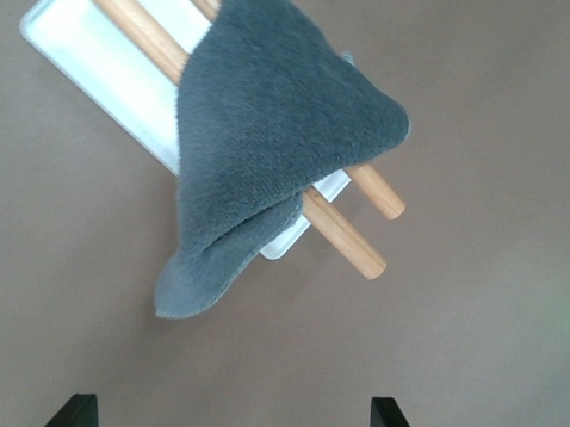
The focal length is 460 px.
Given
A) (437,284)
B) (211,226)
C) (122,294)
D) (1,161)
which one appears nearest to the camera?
(211,226)

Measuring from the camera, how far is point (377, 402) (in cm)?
14.2

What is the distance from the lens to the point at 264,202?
0.189 m

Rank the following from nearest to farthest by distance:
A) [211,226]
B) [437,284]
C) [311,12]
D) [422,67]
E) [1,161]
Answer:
[211,226] < [1,161] < [311,12] < [422,67] < [437,284]

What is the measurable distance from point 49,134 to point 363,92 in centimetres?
21.4

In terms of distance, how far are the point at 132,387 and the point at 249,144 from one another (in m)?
0.243

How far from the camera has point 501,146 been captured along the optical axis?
0.427 metres

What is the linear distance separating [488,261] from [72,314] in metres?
0.364

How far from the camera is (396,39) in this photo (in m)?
0.379

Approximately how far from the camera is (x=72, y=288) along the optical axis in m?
0.320

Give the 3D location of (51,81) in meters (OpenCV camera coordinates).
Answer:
(-0.154, -0.087, 0.300)

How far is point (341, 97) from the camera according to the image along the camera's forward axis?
0.206 metres

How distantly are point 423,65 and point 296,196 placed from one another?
0.247 meters

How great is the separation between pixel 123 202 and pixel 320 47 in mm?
184

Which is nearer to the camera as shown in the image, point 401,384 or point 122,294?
point 122,294

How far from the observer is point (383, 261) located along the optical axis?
251 millimetres

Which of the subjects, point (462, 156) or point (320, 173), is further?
point (462, 156)

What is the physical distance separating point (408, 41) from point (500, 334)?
0.290m

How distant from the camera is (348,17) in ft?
1.193

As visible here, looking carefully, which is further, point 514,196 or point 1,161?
point 514,196

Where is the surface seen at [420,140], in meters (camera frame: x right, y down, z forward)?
(0.114, -0.062, 0.398)

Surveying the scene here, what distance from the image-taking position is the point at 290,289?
0.376 m

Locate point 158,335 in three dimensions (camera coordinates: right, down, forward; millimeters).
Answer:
(-97, 93, 344)
